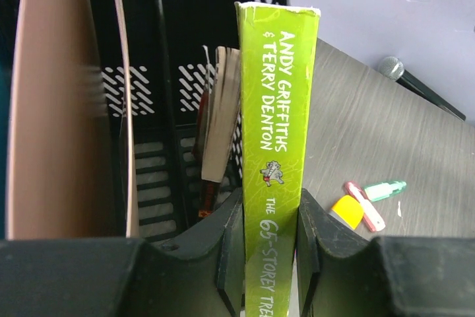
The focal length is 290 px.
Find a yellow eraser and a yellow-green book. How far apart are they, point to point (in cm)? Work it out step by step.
Yellow eraser: at (348, 209), depth ≈ 41.5 cm
Yellow-green book: at (278, 28), depth ≈ 8.3 cm
Gap in the image plane ≈ 15.5 cm
Depth gap = 41.5 - 8.3 = 33.2 cm
Straight-line distance = √(gap in the image plane² + depth gap²) = √(15.5² + 33.2²) = 36.6 cm
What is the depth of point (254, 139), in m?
0.100
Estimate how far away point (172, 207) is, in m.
0.369
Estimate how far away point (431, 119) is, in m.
0.589
